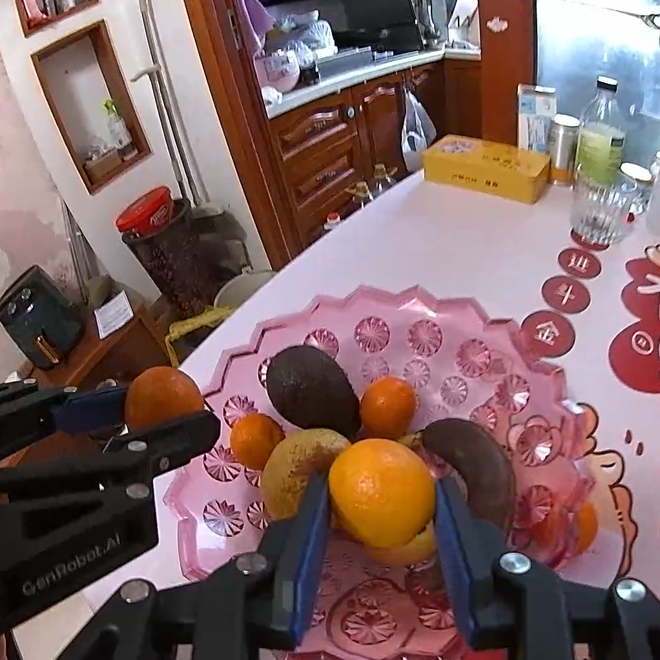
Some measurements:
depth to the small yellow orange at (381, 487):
11.1 cm
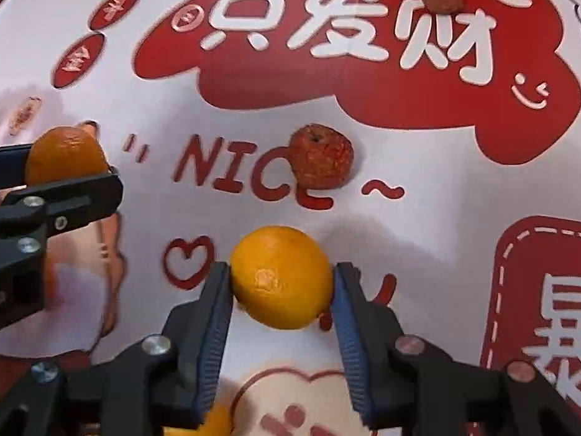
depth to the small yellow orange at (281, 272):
11.1 cm
